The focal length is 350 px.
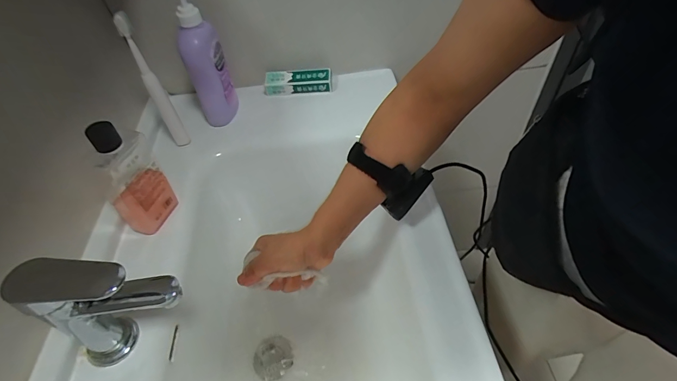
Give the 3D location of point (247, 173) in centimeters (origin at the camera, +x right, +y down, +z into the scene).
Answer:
(-16.6, -3.2, 64.1)

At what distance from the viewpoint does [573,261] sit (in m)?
0.367

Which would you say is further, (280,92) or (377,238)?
(280,92)

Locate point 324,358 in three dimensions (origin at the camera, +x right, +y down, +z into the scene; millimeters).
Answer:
(-21, 250, 523)

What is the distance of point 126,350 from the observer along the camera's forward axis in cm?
42.4

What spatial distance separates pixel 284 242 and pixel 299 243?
18 millimetres

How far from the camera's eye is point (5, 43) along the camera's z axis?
465 millimetres

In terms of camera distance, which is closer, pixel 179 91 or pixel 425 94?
pixel 425 94

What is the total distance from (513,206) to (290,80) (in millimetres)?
488

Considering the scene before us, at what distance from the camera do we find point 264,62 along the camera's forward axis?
68.6 cm

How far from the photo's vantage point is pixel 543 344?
505mm

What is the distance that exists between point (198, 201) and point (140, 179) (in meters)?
0.143

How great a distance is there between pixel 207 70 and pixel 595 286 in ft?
2.038

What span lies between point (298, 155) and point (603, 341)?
51.3cm

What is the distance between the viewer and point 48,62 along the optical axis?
1.681 ft

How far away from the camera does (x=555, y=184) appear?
40.1 centimetres

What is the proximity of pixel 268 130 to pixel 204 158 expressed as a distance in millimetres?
129

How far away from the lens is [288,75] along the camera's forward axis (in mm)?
724

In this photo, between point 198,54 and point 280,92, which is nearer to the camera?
point 198,54

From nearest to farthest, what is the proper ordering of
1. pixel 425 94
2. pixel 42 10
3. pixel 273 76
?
pixel 425 94, pixel 42 10, pixel 273 76

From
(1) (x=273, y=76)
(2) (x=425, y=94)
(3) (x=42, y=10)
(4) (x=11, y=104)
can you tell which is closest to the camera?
(2) (x=425, y=94)

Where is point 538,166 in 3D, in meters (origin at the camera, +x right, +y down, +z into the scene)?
(0.231, -0.028, 0.414)

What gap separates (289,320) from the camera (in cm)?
55.3
